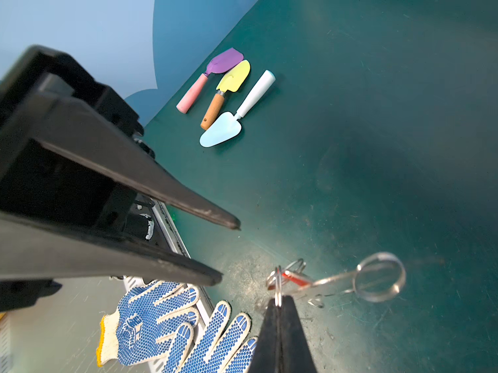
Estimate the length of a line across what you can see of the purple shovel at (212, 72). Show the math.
Real size ~ 19.9 cm
Edges: (176, 106), (236, 50)
Apparent size = sqrt((236 - 176)**2 + (106 - 50)**2) = 82 px
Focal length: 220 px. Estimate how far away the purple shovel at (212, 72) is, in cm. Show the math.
Depth = focal length * real size / apparent size = 220 * 19.9 / 82 = 53.4 cm
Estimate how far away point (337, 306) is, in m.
0.296
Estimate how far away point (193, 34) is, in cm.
59.1
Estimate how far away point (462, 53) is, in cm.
34.4
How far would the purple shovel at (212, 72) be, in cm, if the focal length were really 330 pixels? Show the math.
Depth = focal length * real size / apparent size = 330 * 19.9 / 82 = 80.1 cm
